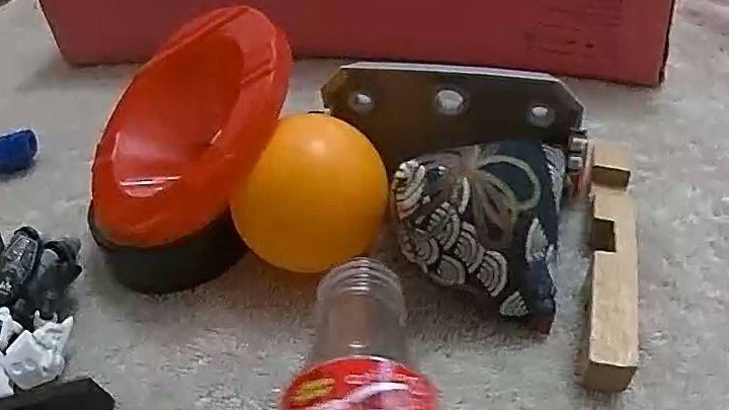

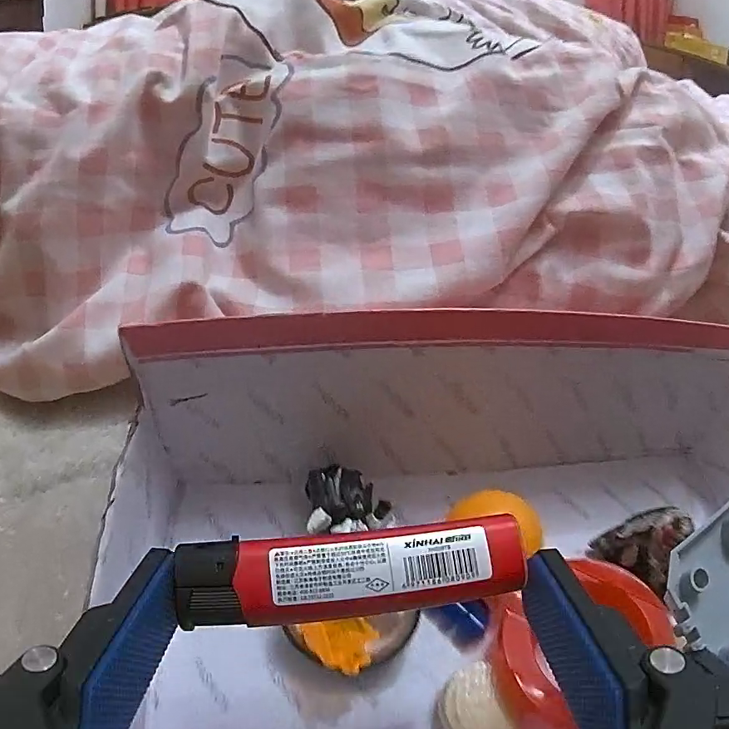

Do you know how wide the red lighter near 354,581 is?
2 cm.
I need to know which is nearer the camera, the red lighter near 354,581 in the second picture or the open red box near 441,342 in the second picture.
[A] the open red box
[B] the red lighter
[B]
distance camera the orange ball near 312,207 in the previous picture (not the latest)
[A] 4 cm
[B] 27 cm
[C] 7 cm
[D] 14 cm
[D]
